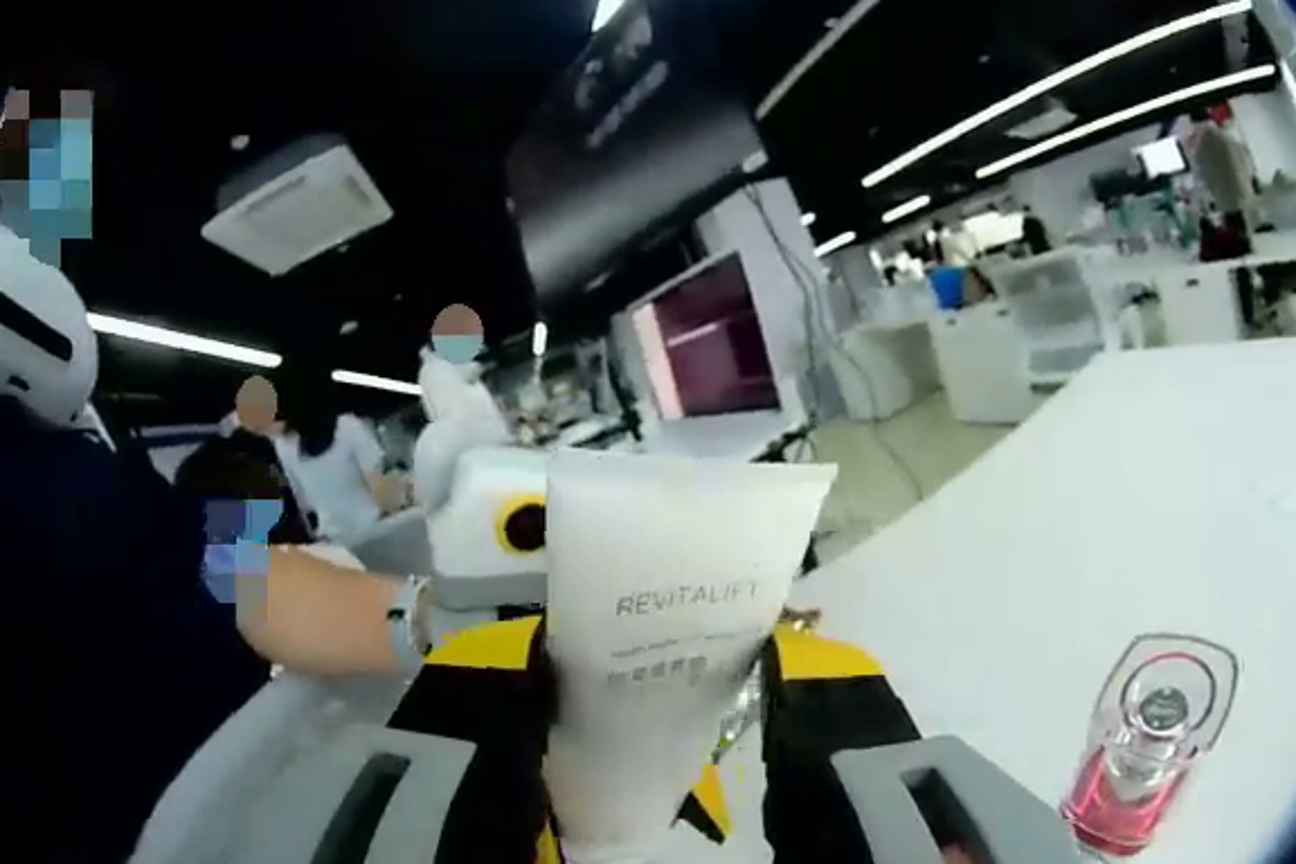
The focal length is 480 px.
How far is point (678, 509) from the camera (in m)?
0.077
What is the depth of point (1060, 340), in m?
1.366
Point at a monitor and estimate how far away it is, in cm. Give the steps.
Location: (698, 329)
Endpoints: (682, 277), (721, 413)
Size in the image = √((721 - 682)² + (413 - 277)²) = 141 px
True size ≈ 21.6 cm
Depth = focal length · true size / size in the image = 480 · 21.6 / 141 = 73.5 cm
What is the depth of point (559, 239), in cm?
81.8
